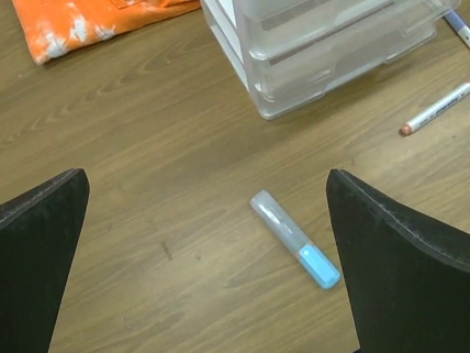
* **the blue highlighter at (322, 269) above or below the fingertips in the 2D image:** Below
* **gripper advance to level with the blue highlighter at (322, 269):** 8 centimeters
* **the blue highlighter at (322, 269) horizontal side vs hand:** Right
